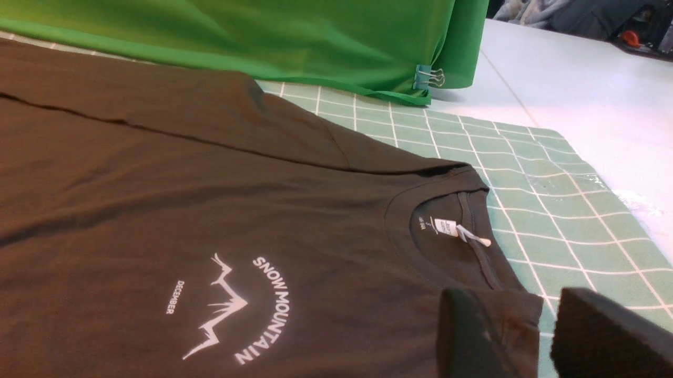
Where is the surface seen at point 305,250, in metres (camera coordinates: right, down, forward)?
(-0.032, 0.041, 0.368)

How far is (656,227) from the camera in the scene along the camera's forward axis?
1.619 feet

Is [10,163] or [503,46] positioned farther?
[503,46]

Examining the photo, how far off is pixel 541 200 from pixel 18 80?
1.866 feet

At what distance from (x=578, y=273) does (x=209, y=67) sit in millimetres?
502

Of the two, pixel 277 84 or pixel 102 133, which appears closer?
pixel 102 133

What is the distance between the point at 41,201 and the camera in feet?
1.175

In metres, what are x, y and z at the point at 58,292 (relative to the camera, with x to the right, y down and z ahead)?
(-0.177, 0.058, 0.294)

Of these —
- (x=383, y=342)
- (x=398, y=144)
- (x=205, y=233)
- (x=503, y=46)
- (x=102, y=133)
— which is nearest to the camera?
(x=383, y=342)

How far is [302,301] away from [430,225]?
6.08 inches

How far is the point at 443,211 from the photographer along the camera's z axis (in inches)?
17.71

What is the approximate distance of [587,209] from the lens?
0.495 meters

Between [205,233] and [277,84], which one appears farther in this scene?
[277,84]

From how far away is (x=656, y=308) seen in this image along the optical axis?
38.0cm

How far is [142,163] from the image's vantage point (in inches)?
16.76

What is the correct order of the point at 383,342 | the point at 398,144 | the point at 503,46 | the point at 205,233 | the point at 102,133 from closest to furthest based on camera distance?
the point at 383,342, the point at 205,233, the point at 102,133, the point at 398,144, the point at 503,46

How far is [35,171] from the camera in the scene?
387 mm

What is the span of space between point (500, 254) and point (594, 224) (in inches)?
5.32

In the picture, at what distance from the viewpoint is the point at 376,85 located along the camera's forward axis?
656mm

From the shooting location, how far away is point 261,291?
32.6 cm

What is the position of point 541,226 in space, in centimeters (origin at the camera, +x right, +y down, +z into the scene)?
(18.7, 2.8, 45.7)

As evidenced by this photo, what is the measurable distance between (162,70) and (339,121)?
0.234m

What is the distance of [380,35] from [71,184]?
413 millimetres
